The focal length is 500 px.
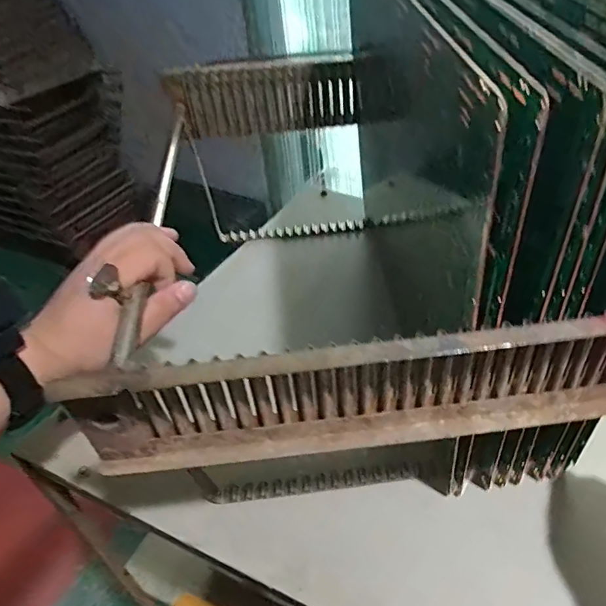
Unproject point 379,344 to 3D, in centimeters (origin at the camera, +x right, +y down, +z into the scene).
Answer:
(4.6, 2.6, 28.8)

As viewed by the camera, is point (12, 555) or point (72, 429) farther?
point (12, 555)

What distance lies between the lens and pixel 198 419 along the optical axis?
330 millimetres

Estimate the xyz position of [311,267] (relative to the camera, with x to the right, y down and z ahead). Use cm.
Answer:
(1.7, -4.3, 70.8)

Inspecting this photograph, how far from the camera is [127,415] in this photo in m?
0.322

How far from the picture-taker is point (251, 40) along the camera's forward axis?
5.402 ft

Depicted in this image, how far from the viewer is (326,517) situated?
1.388 feet

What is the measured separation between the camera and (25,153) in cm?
203.3

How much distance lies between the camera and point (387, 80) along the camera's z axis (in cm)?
72.2

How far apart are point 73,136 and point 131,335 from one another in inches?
78.27

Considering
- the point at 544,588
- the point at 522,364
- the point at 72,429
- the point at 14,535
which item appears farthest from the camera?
the point at 14,535

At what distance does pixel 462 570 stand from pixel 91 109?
2.129m

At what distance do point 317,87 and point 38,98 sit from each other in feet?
4.993

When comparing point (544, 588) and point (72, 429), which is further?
point (72, 429)

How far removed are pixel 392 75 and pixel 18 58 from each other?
1.426m

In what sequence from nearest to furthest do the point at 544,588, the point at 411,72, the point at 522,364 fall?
1. the point at 522,364
2. the point at 544,588
3. the point at 411,72

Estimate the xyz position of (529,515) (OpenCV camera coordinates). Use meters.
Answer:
(0.207, 0.194, 0.407)

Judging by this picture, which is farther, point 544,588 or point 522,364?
point 544,588

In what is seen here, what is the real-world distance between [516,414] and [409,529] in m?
0.153

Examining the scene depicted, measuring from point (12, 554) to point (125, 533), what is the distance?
0.448 metres

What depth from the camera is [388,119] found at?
753mm

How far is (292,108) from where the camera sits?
0.732 meters

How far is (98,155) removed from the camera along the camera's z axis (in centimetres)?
226.1
